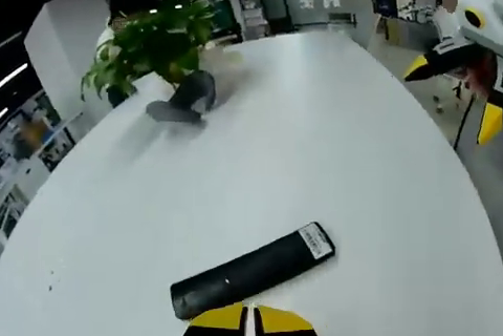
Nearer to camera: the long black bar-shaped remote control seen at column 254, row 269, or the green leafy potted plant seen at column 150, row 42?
the long black bar-shaped remote control
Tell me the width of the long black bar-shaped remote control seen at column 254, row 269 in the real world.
3.6 centimeters
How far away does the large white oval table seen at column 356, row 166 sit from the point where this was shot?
24.8 centimeters
